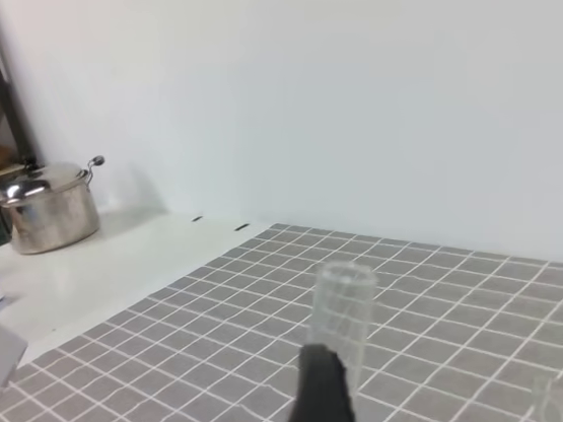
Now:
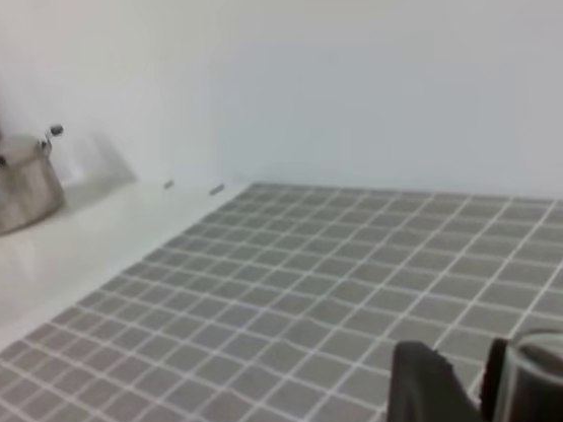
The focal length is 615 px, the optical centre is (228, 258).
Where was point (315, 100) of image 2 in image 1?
[338, 154]
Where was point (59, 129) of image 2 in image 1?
[101, 160]
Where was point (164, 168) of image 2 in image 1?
[194, 203]
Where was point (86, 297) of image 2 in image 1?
[116, 316]
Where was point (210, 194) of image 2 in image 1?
[235, 230]
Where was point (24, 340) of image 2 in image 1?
[58, 349]
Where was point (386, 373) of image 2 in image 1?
[381, 402]
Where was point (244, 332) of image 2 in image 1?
[258, 357]
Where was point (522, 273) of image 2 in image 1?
[511, 324]
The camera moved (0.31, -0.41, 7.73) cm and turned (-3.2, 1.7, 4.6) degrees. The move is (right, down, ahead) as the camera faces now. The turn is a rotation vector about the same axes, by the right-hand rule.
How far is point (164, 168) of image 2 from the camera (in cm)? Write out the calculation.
In image 1: (194, 203)
Lens distortion: small
Corrected for the turn = (194, 203) rotated by (3.2, -1.7, -4.6) degrees = (170, 172)
Parallax in x = 170 − 164 = 6 px, too small to triangulate
Depth ≈ 118.8 cm
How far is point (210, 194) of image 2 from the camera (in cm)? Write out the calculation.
In image 1: (235, 230)
Lens distortion: small
Corrected for the turn = (235, 230) rotated by (3.2, -1.7, -4.6) degrees = (213, 196)
Parallax in x = 213 − 210 = 3 px, too small to triangulate
Depth ≈ 104.8 cm
